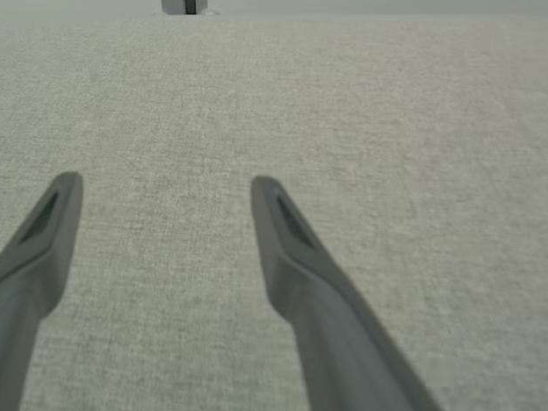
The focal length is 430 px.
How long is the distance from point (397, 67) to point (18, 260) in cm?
25.3

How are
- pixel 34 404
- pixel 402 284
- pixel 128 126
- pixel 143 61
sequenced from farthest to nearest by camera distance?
pixel 143 61 → pixel 128 126 → pixel 402 284 → pixel 34 404

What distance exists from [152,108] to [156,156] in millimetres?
43

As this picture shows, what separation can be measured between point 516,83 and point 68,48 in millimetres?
283

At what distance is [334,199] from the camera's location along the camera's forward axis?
0.622 ft

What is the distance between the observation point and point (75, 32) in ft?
1.020

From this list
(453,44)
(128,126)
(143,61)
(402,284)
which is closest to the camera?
(402,284)

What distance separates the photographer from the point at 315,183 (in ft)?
0.638

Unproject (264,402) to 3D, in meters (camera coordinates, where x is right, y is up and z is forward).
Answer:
(-0.003, -0.057, 0.132)

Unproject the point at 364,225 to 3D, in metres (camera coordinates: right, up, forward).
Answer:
(0.034, -0.007, 0.182)

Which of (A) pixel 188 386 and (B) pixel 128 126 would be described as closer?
(A) pixel 188 386

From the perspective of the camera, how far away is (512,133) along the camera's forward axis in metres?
0.231

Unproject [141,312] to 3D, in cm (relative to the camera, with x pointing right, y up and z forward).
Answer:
(-4.5, -3.7, 14.6)

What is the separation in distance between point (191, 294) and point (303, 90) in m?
0.142

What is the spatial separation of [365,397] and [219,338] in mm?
83

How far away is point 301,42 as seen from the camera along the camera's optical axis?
30.1 cm

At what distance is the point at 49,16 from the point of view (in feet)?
1.951

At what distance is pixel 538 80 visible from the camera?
0.270 m

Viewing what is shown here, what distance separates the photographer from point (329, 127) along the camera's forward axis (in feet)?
0.732

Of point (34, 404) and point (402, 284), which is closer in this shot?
point (34, 404)

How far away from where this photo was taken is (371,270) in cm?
16.7

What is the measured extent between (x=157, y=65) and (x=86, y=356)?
192 mm

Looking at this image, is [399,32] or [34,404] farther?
[399,32]
